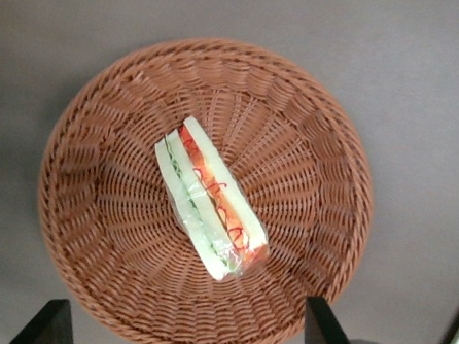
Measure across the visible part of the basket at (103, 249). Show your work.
Real size ≈ 29.2 cm
Edge pixels: (83, 304), (324, 90)
Size in pixels = √((324 − 83)² + (304 − 90)²) = 322 px
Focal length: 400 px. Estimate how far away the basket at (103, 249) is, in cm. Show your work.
Distance from the camera = focal length × real size / size in pixels = 400 × 29.2 / 322 = 36.3 cm
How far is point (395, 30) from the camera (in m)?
0.37
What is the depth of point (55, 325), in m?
0.13
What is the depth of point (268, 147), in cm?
38.7
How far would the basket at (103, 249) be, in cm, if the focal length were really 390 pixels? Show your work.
Distance from the camera = focal length × real size / size in pixels = 390 × 29.2 / 322 = 35.4 cm
